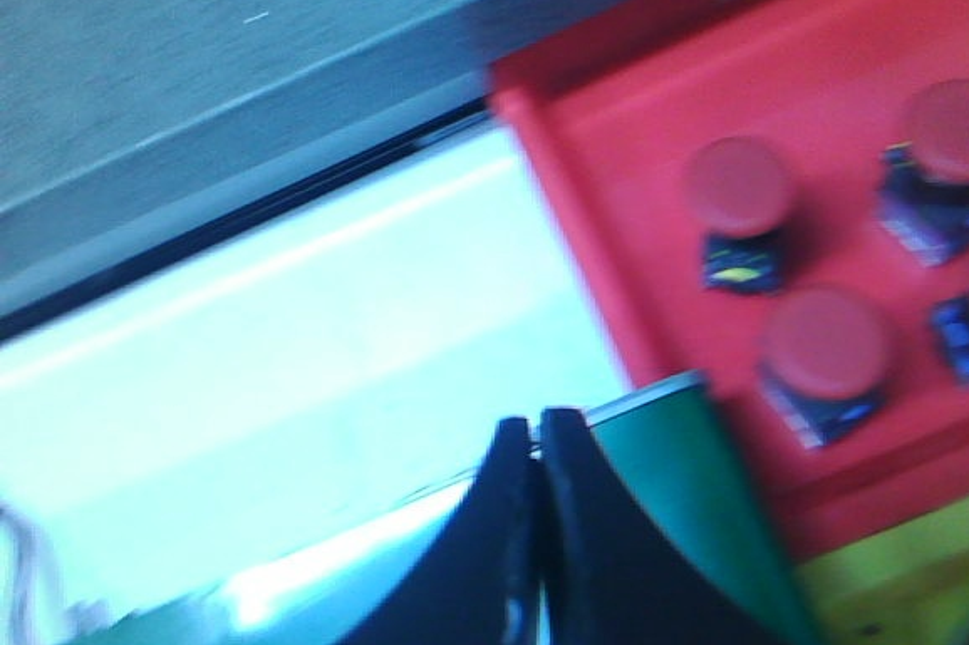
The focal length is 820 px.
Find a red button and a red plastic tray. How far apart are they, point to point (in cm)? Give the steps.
Red button: at (740, 186), depth: about 28.2 cm
Red plastic tray: at (813, 69), depth: about 37.5 cm
Gap across the image: about 8.3 cm
Depth gap = 37.5 - 28.2 = 9.3 cm
Distance = sqrt(gap across the image^2 + depth gap^2) = sqrt(8.3^2 + 9.3^2) = 12.5 cm
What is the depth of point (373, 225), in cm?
40.5
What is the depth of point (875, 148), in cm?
35.5
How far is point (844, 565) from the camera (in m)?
0.27
